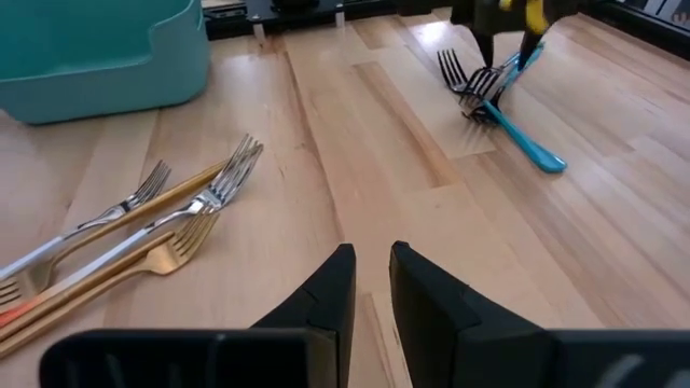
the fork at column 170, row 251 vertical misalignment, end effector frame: 5 cm down.
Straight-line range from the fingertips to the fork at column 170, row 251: 16 cm.
